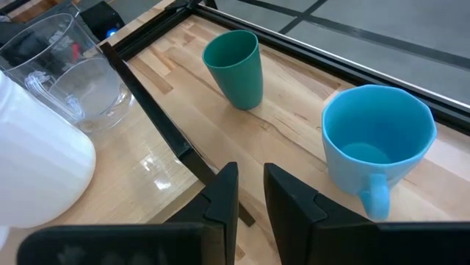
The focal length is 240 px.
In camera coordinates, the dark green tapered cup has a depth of 0.364 m.
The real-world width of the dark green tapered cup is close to 0.068 m.
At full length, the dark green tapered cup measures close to 0.111 m.
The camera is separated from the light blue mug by 0.252 m.
